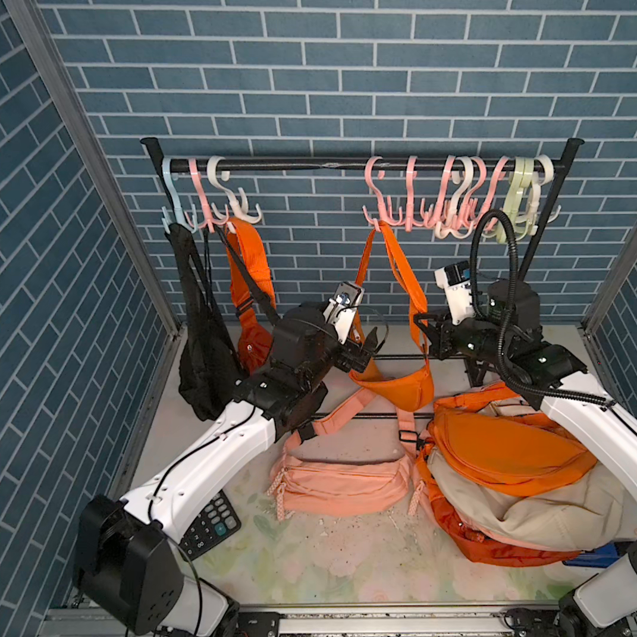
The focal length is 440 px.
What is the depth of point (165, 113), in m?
0.841
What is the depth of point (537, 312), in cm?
58.2
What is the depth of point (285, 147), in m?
0.891
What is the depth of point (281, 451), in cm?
93.2
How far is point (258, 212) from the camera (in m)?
0.731
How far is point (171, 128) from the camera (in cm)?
86.3
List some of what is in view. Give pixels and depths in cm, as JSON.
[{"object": "white hook right end", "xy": [543, 168], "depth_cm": 65.6}, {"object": "black bag", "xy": [210, 367], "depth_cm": 83.4}, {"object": "white hook", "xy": [446, 233], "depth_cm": 73.4}, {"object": "white hook", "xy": [235, 209], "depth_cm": 72.6}]
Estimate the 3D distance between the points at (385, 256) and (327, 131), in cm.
33.5
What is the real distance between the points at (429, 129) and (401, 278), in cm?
35.1
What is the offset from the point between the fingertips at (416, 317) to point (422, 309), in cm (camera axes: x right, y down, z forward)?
0.9, -1.1, -2.1
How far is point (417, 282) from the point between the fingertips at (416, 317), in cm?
6.3
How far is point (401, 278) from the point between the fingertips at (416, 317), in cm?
7.8
